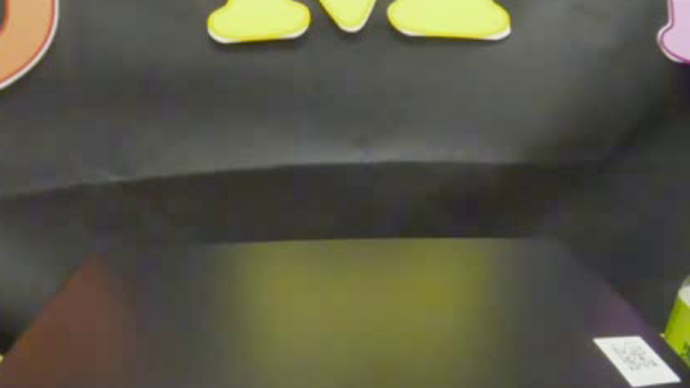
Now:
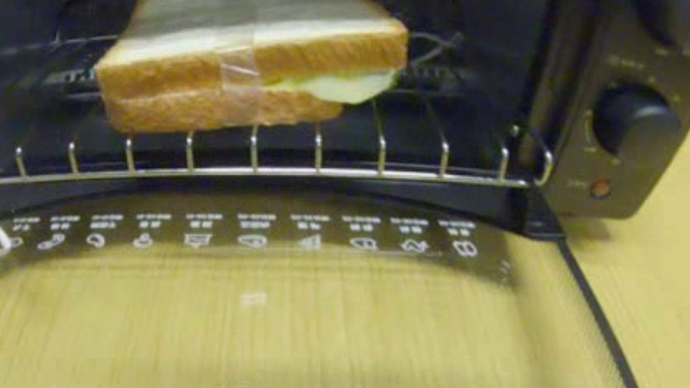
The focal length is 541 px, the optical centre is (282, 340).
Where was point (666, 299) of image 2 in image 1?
out of view
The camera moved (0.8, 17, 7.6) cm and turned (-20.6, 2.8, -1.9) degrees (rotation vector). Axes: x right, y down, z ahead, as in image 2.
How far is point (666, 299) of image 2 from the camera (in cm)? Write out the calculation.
Same point in image 1: out of view, so can't triangulate
Depth by eye ≈ 20.7 cm
